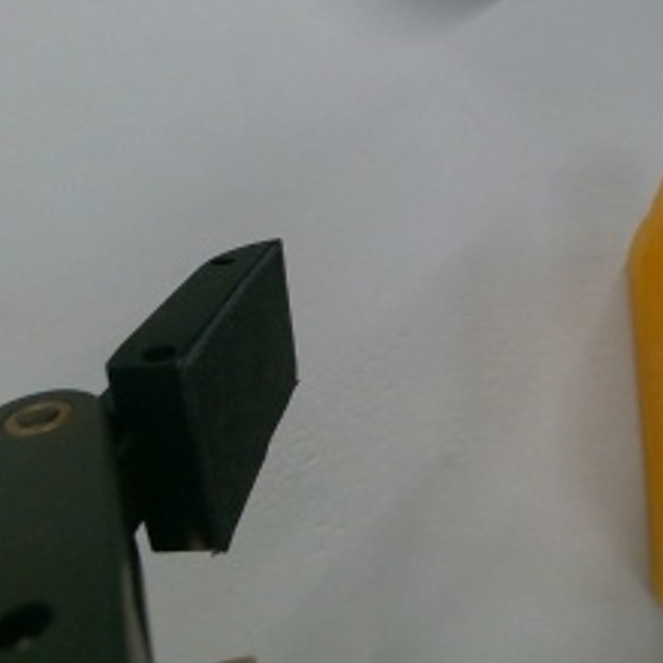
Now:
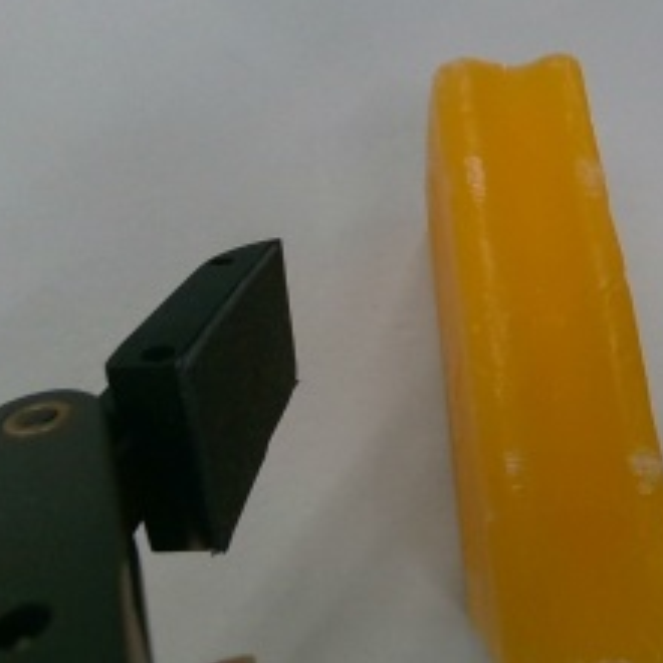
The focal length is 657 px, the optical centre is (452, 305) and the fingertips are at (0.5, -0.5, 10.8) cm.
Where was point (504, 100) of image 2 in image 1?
out of view
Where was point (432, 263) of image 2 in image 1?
[629, 291]
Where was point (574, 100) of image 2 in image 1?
out of view
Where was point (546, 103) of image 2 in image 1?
out of view
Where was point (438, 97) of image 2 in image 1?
out of view
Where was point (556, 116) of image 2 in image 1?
out of view
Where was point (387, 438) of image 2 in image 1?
[584, 436]
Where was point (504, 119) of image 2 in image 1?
out of view
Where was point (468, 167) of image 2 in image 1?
out of view
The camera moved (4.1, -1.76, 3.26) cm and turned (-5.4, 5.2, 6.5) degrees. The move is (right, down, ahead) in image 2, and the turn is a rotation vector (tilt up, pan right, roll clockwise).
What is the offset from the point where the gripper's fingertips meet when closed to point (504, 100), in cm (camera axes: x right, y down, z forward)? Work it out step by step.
In image 1: out of view, so can't triangulate
Estimated depth ≈ 12.1 cm
Right of the camera = (x − centre x) × depth ÷ focal length = (504 − 452) × 12.1 ÷ 657 = 1.0 cm
Down from the camera = (y − centre y) × depth ÷ focal length = (100 − 305) × 12.1 ÷ 657 = -3.8 cm
From the fingertips = (right, down, depth) − fingertips = (1.0, -3.8, 12.1) − (0.5, -0.5, 10.8) = (0.5, -3.3, 1.3) cm
If I closed now, would that point be between the fingertips? no
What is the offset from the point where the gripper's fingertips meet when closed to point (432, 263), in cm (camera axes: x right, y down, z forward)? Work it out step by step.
In image 1: (629, 291)
Lens distortion: small
With the camera's turn undone = (629, 291) rotated by (5.4, -5.2, -6.5) degrees = (561, 213)
Shift in x = 561 − 432 = 129 px
Pixels from centre = 561 − 452 = 109 px
Depth = (focal length × move right − pixels from centre × move ahead) ÷ shift = (657 × 4.1 − 109 × 3.26) ÷ 129 = (2693.7 − 355.34) ÷ 129 = 2338.36 ÷ 129 = 18.1 cm
Right of the camera = (x − centre x) × depth ÷ focal length = (432 − 452) × 18.1 ÷ 657 = -0.6 cm
Down from the camera = (y − centre y) × depth ÷ focal length = (263 − 305) × 18.1 ÷ 657 = -1.2 cm
From the fingertips = (right, down, depth) − fingertips = (-0.6, -1.2, 18.1) − (0.5, -0.5, 10.8) = (-1.1, -0.7, 7.3) cm
If I closed now, would that point be between the fingertips? no
